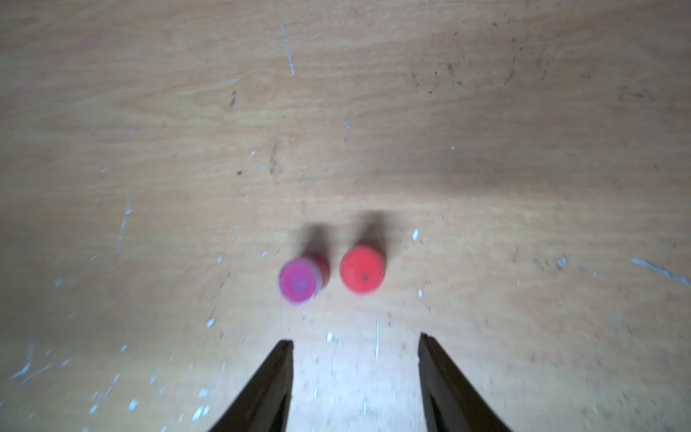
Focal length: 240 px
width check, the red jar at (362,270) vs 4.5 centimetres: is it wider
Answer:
Nope.
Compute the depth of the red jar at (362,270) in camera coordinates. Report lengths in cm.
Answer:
I'd estimate 17.2 centimetres.
